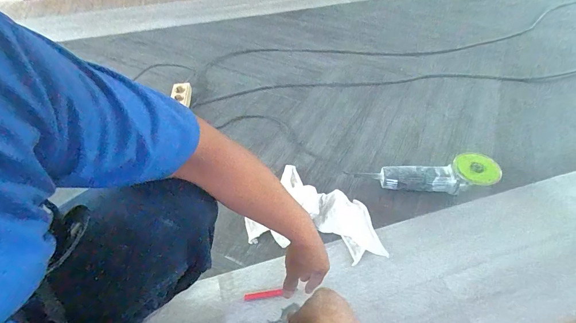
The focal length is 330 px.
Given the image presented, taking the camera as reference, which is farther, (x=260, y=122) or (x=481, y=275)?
(x=260, y=122)

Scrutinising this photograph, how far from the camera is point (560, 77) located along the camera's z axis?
121.9cm

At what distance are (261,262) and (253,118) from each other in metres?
0.526

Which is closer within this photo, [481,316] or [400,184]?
[481,316]

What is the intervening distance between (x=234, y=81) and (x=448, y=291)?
965 millimetres

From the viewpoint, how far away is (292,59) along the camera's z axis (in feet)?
4.511

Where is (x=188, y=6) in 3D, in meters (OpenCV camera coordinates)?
(-0.478, -0.748, 1.598)

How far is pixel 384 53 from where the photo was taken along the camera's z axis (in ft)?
4.508

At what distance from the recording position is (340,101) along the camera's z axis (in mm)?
1197

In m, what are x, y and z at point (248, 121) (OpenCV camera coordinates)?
(-0.132, -0.134, 1.102)

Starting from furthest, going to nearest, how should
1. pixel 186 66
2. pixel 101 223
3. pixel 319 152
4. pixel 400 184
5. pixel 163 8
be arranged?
pixel 163 8 > pixel 186 66 > pixel 319 152 > pixel 400 184 > pixel 101 223

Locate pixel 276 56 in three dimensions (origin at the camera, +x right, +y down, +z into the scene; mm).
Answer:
(-47, -438, 1385)

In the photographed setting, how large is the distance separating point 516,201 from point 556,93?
1.957ft

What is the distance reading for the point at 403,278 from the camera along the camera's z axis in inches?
28.12

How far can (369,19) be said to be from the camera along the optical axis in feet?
5.145

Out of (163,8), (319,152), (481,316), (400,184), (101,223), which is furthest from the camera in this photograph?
(163,8)

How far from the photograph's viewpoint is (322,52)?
1.392 metres

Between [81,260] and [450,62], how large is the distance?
1.422 meters

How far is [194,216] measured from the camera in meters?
0.405

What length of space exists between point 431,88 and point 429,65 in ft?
0.668

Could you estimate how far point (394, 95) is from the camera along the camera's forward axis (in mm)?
1165

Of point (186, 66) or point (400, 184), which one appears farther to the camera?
point (186, 66)

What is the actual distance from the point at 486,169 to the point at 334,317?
61.7 centimetres
